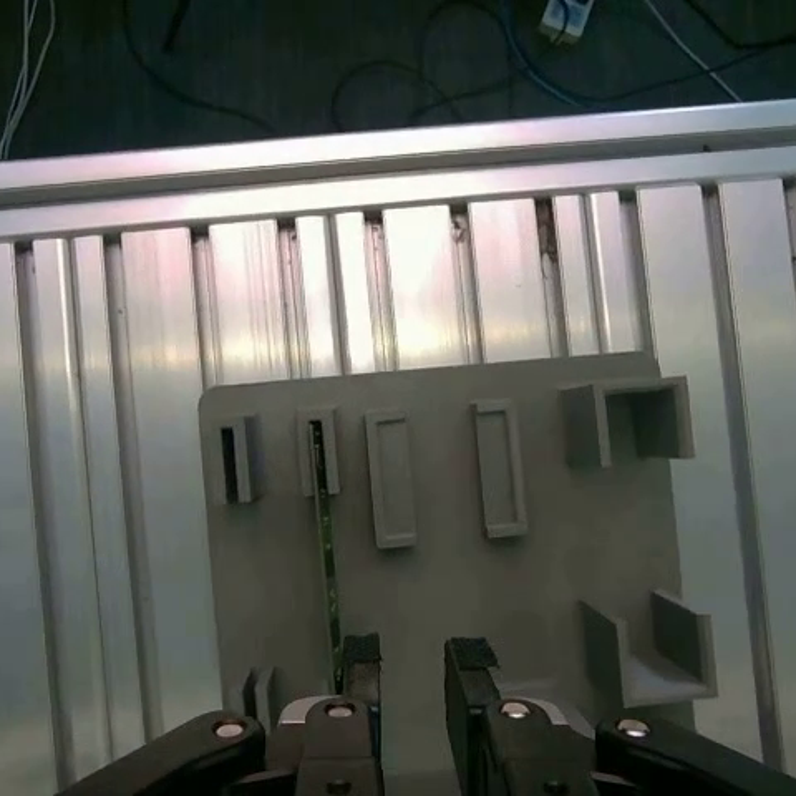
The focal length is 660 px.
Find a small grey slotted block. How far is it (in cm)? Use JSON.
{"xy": [675, 672], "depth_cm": 26.5}
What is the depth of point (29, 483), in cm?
29.1
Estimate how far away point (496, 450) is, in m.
0.283
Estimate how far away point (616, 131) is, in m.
0.305
